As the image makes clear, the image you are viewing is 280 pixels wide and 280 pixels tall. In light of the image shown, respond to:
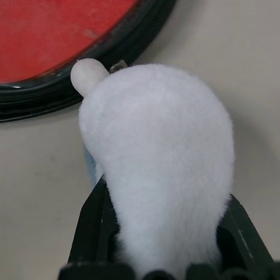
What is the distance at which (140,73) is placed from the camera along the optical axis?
0.068 m

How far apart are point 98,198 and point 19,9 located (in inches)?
5.55

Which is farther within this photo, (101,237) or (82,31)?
(82,31)

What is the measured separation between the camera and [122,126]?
0.062 metres

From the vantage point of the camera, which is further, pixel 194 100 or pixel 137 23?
pixel 137 23

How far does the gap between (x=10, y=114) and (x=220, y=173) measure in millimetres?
127

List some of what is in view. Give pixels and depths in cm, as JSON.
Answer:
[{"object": "white plush toy", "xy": [160, 169], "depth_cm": 5.7}]

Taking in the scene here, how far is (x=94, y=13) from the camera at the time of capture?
0.438ft

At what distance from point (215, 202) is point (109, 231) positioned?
1.14 inches

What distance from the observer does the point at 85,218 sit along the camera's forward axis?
6.5cm

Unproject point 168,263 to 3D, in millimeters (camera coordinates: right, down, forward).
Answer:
(7, 29, 55)

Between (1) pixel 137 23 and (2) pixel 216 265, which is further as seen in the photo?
(1) pixel 137 23

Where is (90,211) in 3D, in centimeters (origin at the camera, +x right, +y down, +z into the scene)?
(-1.5, 2.1, 6.6)

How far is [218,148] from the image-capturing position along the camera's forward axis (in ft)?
0.208

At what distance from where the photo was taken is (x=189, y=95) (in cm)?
6.3

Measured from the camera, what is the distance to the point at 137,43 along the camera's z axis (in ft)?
0.428

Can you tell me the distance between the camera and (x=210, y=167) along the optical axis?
0.062 m

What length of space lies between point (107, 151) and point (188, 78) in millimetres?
31
